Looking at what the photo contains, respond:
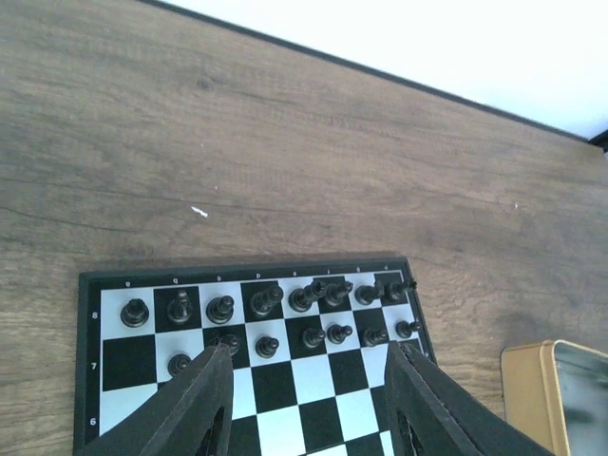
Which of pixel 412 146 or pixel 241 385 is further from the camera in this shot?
pixel 412 146

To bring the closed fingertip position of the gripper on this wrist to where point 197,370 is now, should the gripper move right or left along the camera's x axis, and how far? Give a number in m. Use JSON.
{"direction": "left", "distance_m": 0.023}

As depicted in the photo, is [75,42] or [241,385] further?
[75,42]

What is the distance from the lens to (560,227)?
53.2 centimetres

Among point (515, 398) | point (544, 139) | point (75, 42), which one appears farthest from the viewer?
point (544, 139)

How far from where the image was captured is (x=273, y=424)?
25.8 cm

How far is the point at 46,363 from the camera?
0.23 meters

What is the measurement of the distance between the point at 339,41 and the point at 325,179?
8.60 inches

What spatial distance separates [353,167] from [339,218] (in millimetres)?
72

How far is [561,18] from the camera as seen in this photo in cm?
48.1

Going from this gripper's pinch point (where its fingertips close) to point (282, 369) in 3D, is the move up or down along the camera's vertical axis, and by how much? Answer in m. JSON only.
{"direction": "down", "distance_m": 0.068}

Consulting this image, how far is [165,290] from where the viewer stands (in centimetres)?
26.5

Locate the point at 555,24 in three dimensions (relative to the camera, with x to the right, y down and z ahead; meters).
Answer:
(0.328, -0.274, 0.487)

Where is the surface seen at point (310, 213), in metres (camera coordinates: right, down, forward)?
(0.002, -0.018, 0.365)

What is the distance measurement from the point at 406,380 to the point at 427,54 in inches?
21.24

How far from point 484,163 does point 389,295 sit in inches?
11.58

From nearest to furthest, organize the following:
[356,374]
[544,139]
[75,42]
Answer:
[356,374] < [75,42] < [544,139]

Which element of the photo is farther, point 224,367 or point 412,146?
point 412,146

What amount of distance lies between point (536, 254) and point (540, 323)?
0.318 feet

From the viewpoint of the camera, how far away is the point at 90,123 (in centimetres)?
31.1

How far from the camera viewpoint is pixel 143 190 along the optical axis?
30.6 centimetres

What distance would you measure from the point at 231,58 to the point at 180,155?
0.477 feet

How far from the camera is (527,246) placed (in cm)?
48.4

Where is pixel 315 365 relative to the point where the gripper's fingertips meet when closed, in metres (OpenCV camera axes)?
(0.006, 0.069, 0.193)

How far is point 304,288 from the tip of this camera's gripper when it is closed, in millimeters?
187

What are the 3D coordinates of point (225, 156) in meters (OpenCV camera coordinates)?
(-0.078, -0.071, 0.352)

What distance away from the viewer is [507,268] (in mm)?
451
